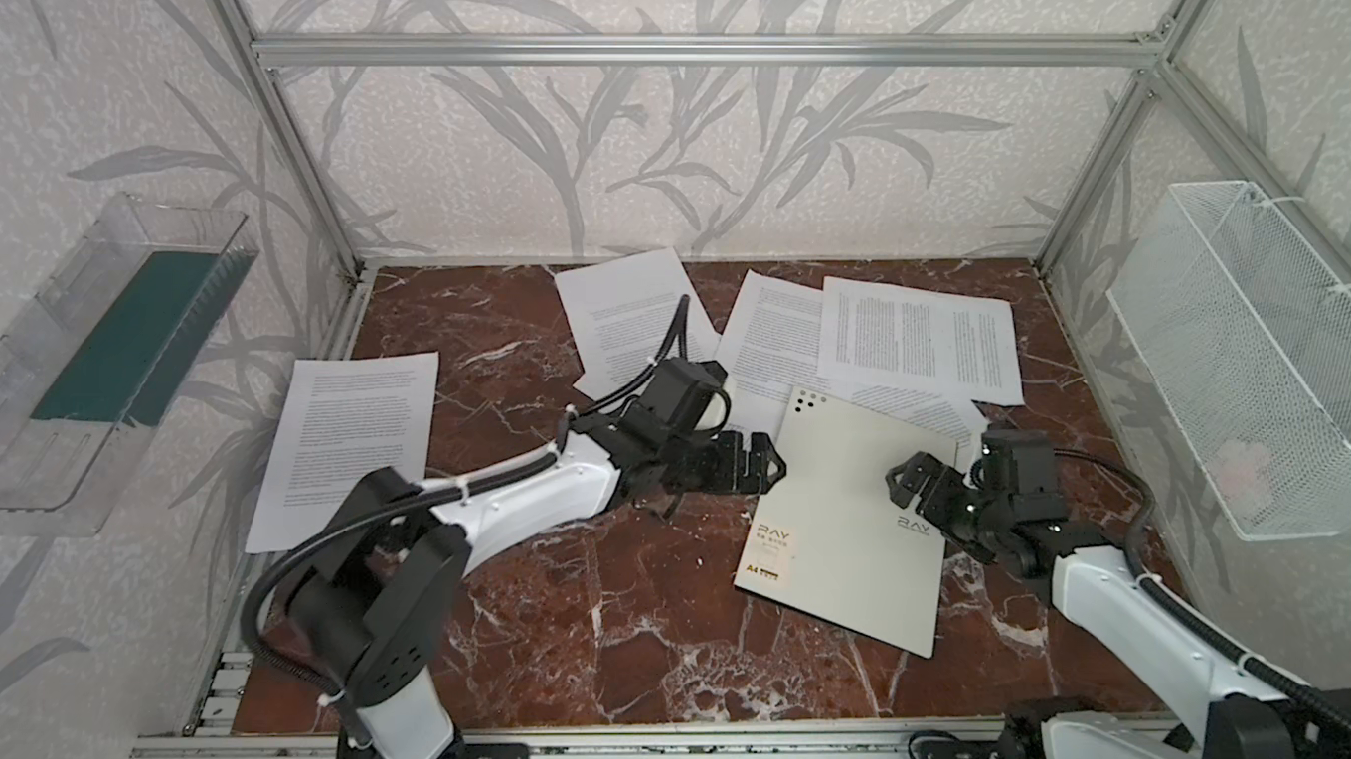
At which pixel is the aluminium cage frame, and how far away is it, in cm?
(266, 566), 92.9 cm
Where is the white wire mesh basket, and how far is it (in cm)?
(1276, 415), 80.0 cm
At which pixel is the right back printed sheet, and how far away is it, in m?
(962, 346), 1.138 m
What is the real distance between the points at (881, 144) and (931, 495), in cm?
55.9
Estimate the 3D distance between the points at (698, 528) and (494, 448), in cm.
30.2
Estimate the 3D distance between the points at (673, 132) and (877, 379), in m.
0.480
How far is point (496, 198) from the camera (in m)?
1.176
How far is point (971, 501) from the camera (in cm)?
77.6
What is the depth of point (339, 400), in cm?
107.0
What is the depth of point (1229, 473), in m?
0.754
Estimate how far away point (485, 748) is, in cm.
76.9
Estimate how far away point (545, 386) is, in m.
1.084
